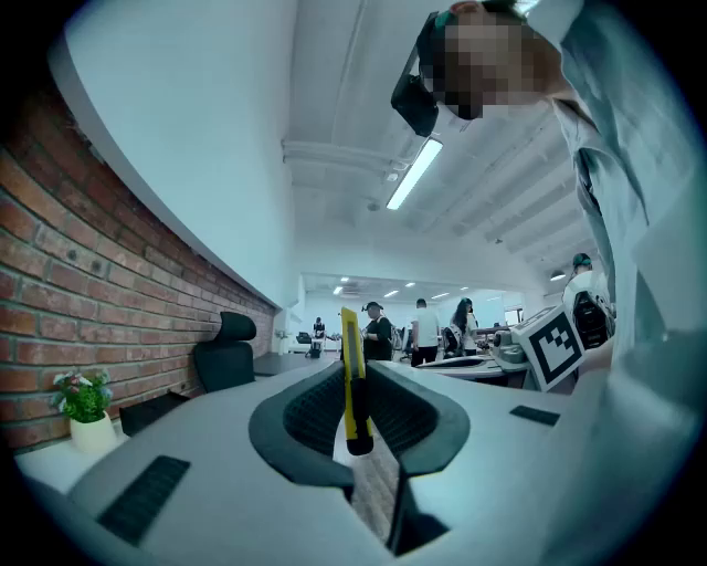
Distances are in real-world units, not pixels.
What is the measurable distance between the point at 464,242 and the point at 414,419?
5151 millimetres

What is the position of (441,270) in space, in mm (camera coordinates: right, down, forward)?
(2136, -268, 3720)

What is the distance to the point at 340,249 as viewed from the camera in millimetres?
3322

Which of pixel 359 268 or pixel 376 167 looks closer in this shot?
pixel 376 167

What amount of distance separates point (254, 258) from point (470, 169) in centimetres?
322.8

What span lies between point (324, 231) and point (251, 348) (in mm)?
2688

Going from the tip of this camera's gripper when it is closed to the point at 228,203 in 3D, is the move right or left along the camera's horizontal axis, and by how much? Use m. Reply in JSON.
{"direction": "left", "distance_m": 0.650}

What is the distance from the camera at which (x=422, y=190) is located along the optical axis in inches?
103.91

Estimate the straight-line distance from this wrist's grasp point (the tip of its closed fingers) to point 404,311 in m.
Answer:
5.191

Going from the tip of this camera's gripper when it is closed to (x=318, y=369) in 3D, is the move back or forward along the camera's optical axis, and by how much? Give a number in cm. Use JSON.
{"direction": "back", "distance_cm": 1.9}

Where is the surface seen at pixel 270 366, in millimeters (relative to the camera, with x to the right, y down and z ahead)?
(-794, 826, 1428)

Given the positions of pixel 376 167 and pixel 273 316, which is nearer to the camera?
pixel 376 167

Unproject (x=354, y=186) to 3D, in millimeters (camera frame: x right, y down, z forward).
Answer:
(32, -1486, 2401)

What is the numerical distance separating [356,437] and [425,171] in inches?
120.89

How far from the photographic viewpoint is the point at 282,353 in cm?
218.7

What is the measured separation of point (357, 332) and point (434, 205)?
3658 millimetres

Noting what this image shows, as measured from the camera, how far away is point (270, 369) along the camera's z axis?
1.291m

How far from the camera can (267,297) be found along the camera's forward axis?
1709mm

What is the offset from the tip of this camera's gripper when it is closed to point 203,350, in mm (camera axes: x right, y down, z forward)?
(-800, 319, 573)

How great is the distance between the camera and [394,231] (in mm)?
3653

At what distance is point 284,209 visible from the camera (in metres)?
2.057

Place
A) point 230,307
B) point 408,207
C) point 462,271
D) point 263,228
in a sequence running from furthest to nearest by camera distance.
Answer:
1. point 462,271
2. point 408,207
3. point 263,228
4. point 230,307

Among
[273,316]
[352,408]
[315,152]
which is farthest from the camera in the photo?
[273,316]

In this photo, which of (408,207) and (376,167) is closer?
(376,167)

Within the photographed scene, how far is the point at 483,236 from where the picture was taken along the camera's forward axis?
3997 millimetres

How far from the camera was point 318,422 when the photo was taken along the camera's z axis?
0.072m

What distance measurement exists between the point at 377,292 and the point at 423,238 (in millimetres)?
1979
